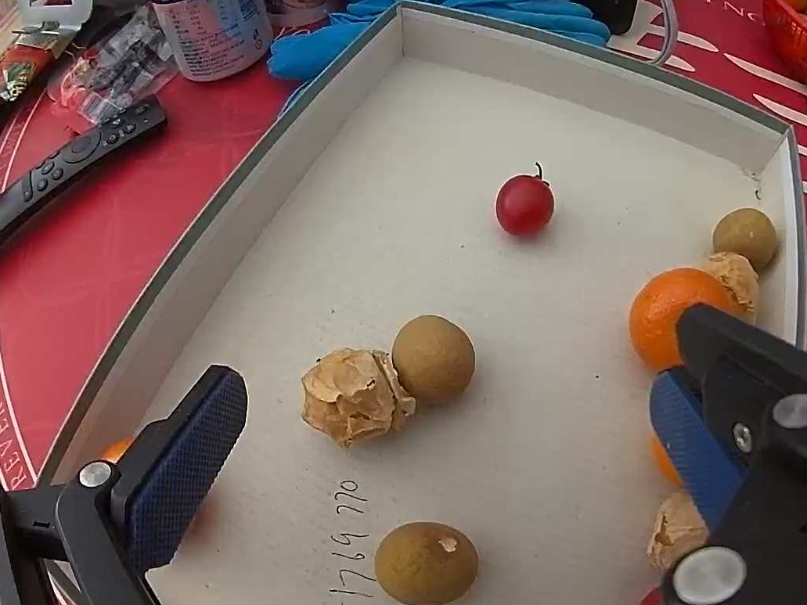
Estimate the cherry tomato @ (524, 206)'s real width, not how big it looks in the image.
~23 mm
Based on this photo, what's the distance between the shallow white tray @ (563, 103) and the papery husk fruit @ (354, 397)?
~170 mm
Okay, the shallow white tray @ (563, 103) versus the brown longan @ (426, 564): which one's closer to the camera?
the brown longan
